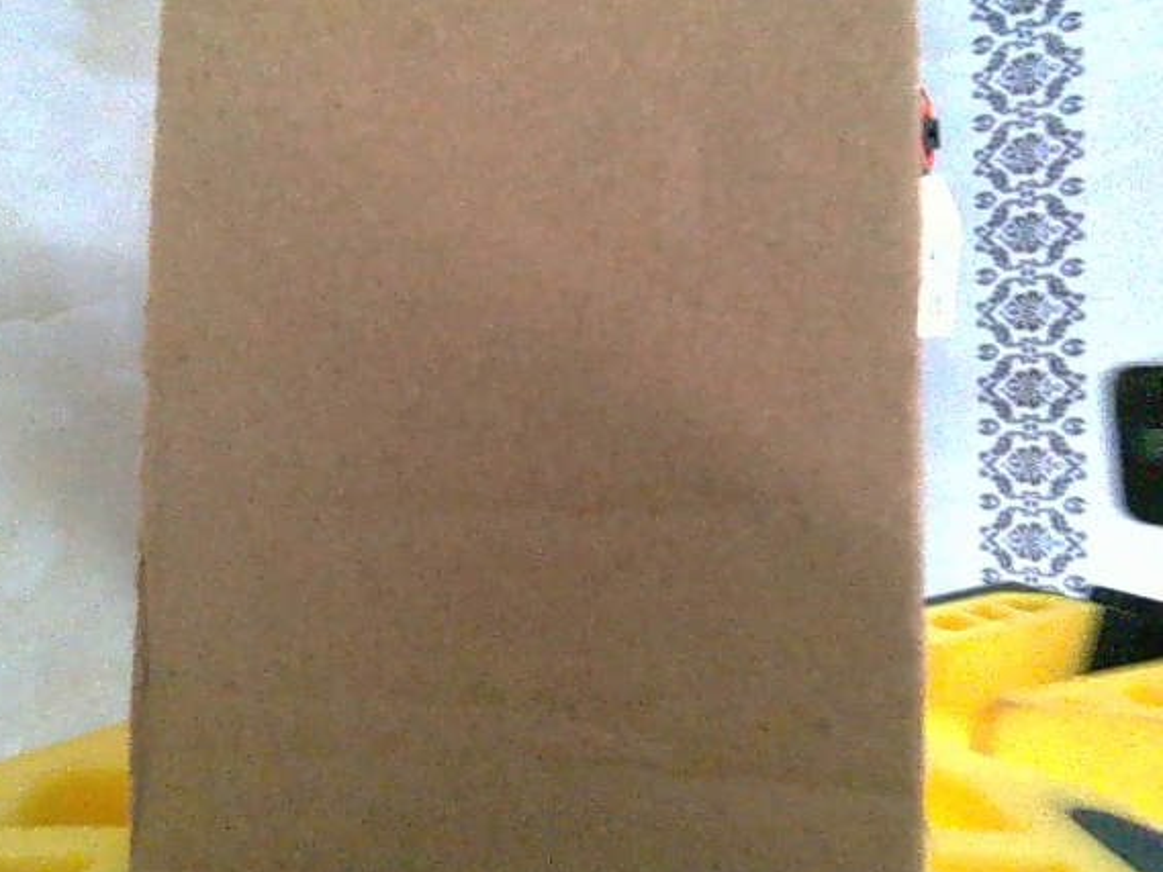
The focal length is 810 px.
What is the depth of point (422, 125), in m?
0.053
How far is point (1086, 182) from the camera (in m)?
0.583
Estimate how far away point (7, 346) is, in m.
0.127
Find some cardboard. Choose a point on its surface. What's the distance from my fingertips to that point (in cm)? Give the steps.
Where the fingertips would meet: at (502, 722), depth: about 9.4 cm
Cardboard: at (530, 546), depth: about 5.2 cm
Ahead = object depth - fingertip depth = 5.2 - 9.4 = -4.2 cm
Right of the fingertips: about 0.1 cm
Down from the fingertips: about -2.7 cm
Distance = sqrt(ahead^2 + right^2 + down^2) = sqrt((-4.2)^2 + 0.1^2 + (-2.7)^2) = 5.0 cm
